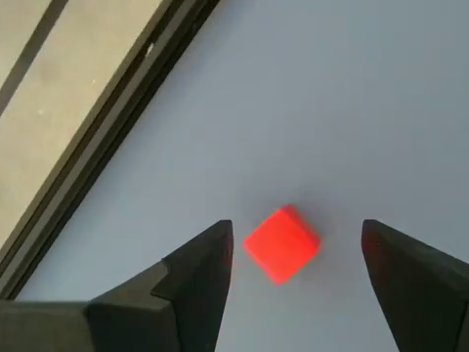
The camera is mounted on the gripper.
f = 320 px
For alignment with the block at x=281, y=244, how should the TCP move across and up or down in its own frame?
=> left 0.4 centimetres; down 3.8 centimetres
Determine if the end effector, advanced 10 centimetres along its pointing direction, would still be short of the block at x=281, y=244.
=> no
